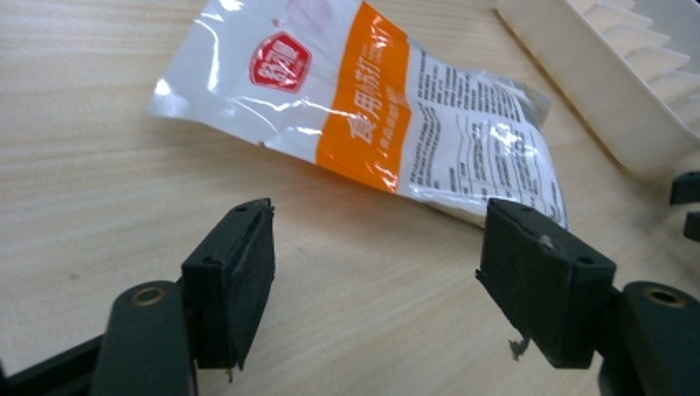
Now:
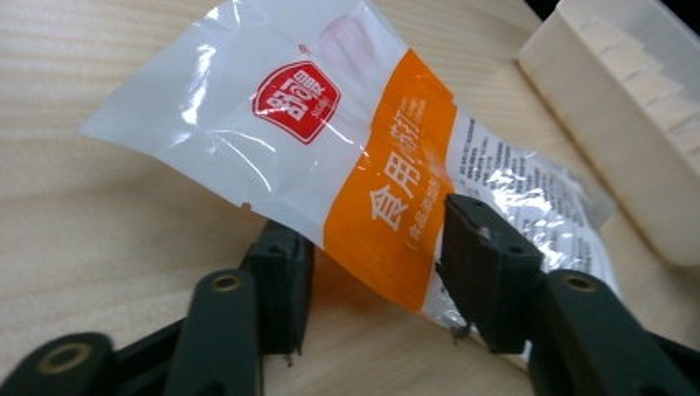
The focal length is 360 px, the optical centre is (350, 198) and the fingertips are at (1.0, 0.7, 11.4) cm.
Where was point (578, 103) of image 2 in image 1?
[547, 40]
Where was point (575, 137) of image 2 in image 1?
[547, 72]
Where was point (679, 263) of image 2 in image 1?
[637, 170]
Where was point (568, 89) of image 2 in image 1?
[538, 29]
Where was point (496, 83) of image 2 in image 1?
[473, 28]
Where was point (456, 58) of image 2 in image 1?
[435, 8]
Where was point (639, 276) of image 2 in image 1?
[596, 179]
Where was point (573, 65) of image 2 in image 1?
[541, 6]
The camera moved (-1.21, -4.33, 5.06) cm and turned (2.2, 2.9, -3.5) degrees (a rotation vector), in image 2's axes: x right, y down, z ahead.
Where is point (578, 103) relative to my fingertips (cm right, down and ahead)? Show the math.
Match in image 1: (547, 40)
Lens distortion: small
With the camera's turn undone = (547, 40) rotated by (-2.2, -2.9, 3.5) degrees = (530, 71)
Parallax in x = 530 - 578 = -48 px
Pixels from centre = 530 - 350 = 180 px
Depth = (focal length * move right - pixels from centre * move ahead) / parallax = (360 * (-1.21) - 180 * 5.06) / (-48) = (-435.6 - 910.8) / (-48) = -1346.4 / (-48) = 28.1 cm
Right of the camera ~ 18.1 cm
Down from the camera ~ -7.5 cm
From the fingertips = (right, down, depth) - fingertips = (18.1, -7.5, 28.1) - (1.0, 0.7, 11.4) = (17.1, -8.2, 16.7) cm
Is that point where the fingertips would close? no
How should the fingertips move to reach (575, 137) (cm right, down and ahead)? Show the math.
Match in image 1: (547, 72)
Lens distortion: small
With the camera's turn undone = (547, 72) rotated by (-2.2, -2.9, 3.5) degrees = (528, 102)
Parallax in x = 528 - 575 = -47 px
Pixels from centre = 528 - 350 = 178 px
Depth = (focal length * move right - pixels from centre * move ahead) / parallax = (360 * (-1.21) - 178 * 5.06) / (-47) = (-435.6 - 900.68) / (-47) = -1336.28 / (-47) = 28.4 cm
Right of the camera ~ 17.9 cm
Down from the camera ~ -4.9 cm
From the fingertips = (right, down, depth) - fingertips = (17.9, -4.9, 28.4) - (1.0, 0.7, 11.4) = (16.9, -5.6, 17.0) cm
Is that point where the fingertips would close? no
